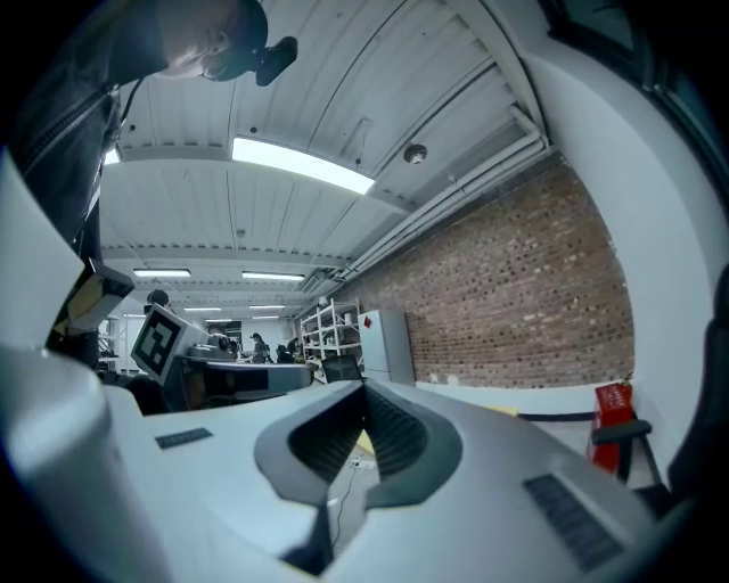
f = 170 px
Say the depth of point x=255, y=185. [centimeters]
I'd estimate 149.6 centimeters.
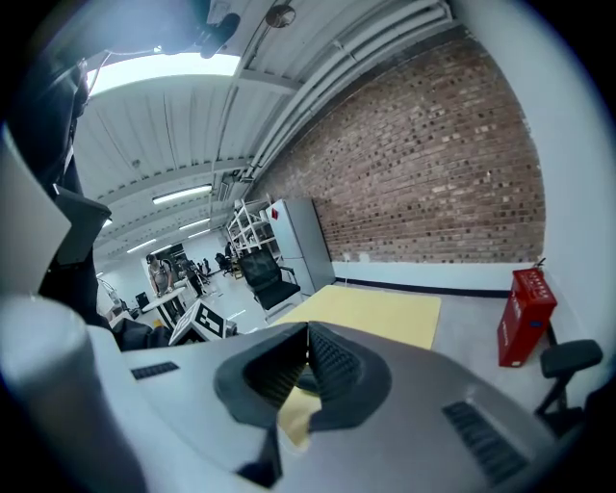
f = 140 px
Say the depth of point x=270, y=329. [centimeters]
I'd estimate 9.6 centimeters.
